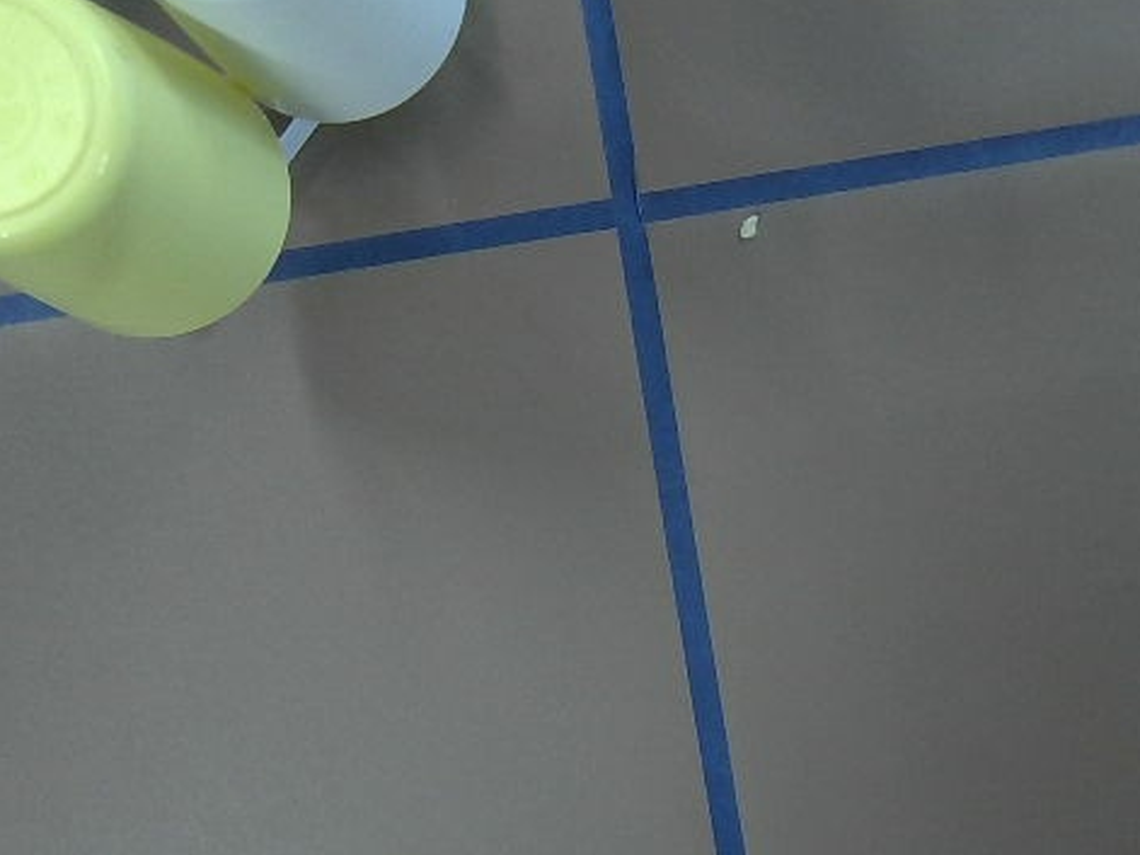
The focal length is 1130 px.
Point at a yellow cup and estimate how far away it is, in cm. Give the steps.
Location: (59, 148)
Edges: (0, 279), (136, 27)
Span in the image = sqrt((136 - 0)^2 + (279 - 27)^2) = 286 px
Real span: about 6.0 cm
Distance = focal length * real span / span in the image = 1130 * 6.0 / 286 = 23.7 cm
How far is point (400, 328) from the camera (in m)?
0.382
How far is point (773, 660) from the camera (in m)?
0.388
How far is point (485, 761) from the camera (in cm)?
39.0
